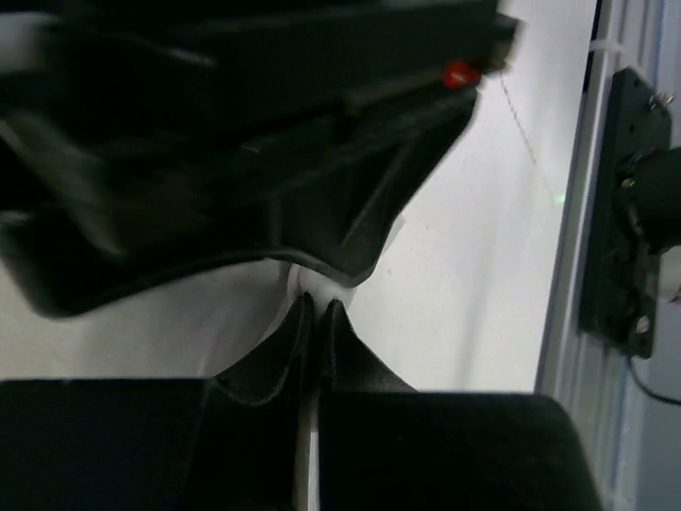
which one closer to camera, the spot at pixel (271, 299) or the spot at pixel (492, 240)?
the spot at pixel (271, 299)
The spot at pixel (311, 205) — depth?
roughly 3.7in
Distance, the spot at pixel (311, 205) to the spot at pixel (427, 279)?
roughly 4.5in
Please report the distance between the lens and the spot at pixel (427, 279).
roughly 7.7in
